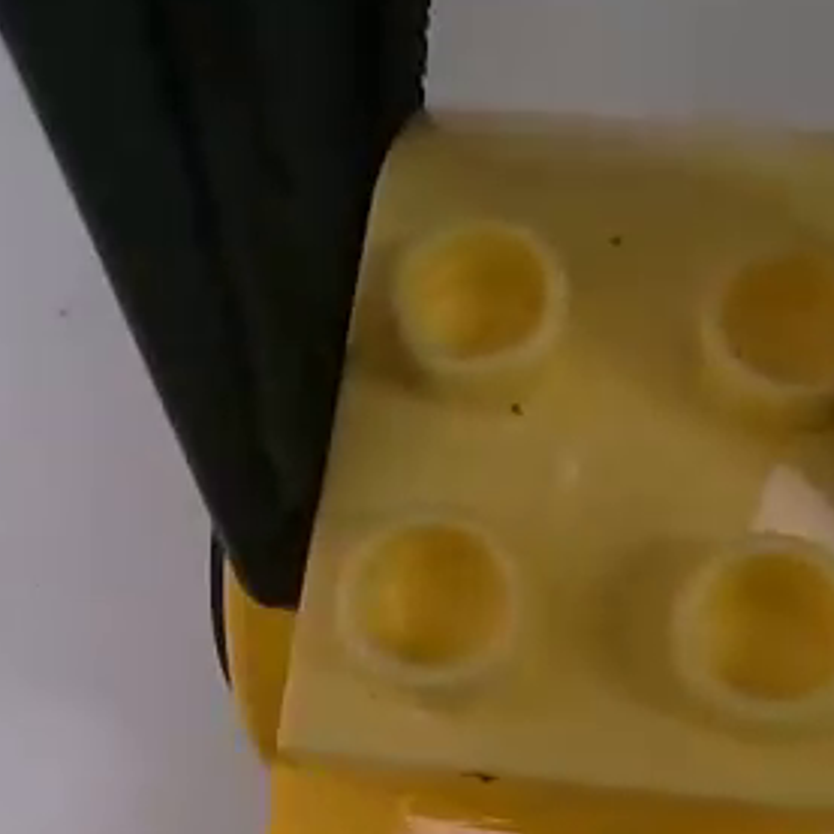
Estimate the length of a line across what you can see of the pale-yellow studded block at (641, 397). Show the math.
Real span ≈ 3.8 cm
Endpoints: (591, 785), (676, 131)
Span in pixels = √((676 − 591)² + (785 − 131)²) = 660 px
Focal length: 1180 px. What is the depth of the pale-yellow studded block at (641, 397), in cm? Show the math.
Depth = focal length × real span / span in pixels = 1180 × 3.8 / 660 = 6.8 cm
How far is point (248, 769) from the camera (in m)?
0.109
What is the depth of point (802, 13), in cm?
12.4
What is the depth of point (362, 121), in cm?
6.6
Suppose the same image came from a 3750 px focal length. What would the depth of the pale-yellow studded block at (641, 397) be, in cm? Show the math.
Depth = focal length × real span / span in pixels = 3750 × 3.8 / 660 = 21.6 cm
